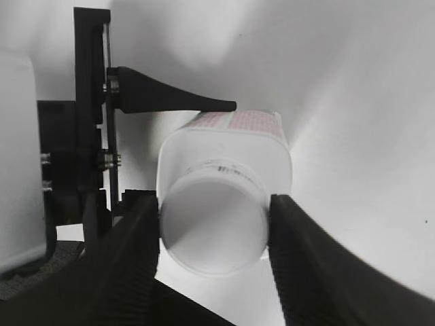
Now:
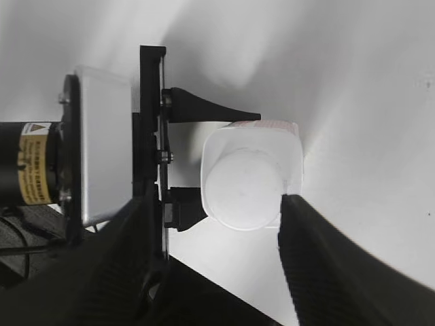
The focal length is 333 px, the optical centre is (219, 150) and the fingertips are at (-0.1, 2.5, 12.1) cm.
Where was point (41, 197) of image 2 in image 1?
out of view
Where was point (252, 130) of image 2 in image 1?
[224, 134]
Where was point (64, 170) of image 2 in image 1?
out of view
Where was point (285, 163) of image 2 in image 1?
[268, 178]
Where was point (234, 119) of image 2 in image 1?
[202, 108]
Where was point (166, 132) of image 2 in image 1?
[112, 127]
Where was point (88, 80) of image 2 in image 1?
out of view
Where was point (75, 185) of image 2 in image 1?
out of view
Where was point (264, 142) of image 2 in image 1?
[239, 153]
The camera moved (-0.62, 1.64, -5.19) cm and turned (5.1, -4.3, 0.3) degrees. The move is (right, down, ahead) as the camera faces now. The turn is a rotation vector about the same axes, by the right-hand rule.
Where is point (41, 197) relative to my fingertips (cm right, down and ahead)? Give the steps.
In image 1: out of view, so can't triangulate
Depth by eye ≈ 21.6 cm
Right of the camera ≈ -11.4 cm
Down from the camera ≈ 3.0 cm
Offset = (right, down, depth) − fingertips = (-11.4, 3.0, 21.6) − (-0.1, 2.5, 12.1) = (-11.3, 0.5, 9.5) cm
Would the fingertips close on that exact spot? no
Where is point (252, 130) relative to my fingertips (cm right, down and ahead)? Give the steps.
In image 1: (224, 134)
Lens distortion: small
Corrected for the turn = (224, 134) rotated by (-5.1, 4.3, -0.3) degrees = (249, 164)
Shift in y = 164 − 130 = 34 px
Pixels from centre = 164 − 150 = 14 px
Depth = (focal length × move down − pixels from centre × move ahead) ÷ shift = (333 × 1.64 − 14 × (-5.19)) ÷ 34 = (546.12 − (-72.66)) ÷ 34 = 618.78 ÷ 34 = 18.2 cm
Right of the camera = (x − centre x) × depth ÷ focal length = (252 − 219) × 18.2 ÷ 333 = 1.8 cm
Down from the camera = (y − centre y) × depth ÷ focal length = (130 − 150) × 18.2 ÷ 333 = -1.1 cm
Offset = (right, down, depth) − fingertips = (1.8, -1.1, 18.2) − (-0.1, 2.5, 12.1) = (1.9, -3.6, 6.1) cm
Would the fingertips close on that exact spot? no
